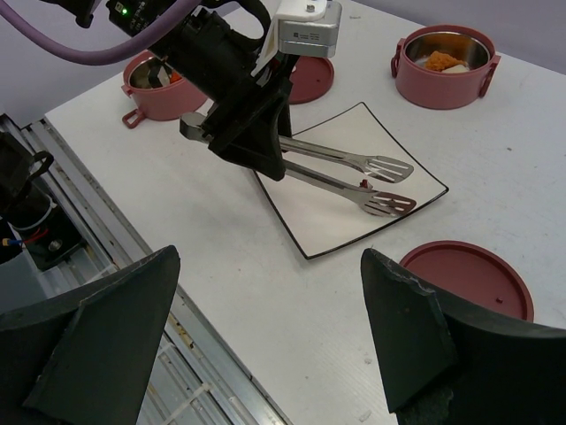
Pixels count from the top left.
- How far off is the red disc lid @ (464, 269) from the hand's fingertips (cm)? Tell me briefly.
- The gap between the jaw tips and the red disc lid @ (464, 269) is about 35 cm.
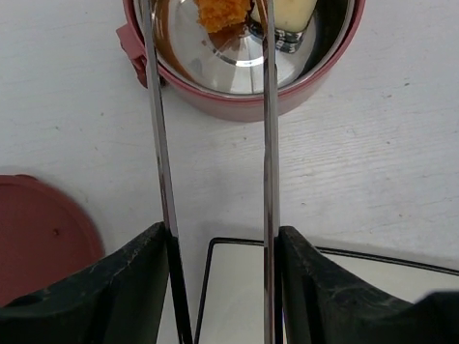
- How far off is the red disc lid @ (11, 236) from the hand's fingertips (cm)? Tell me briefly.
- The gap between the jaw tips and the red disc lid @ (11, 236) is about 22 cm.
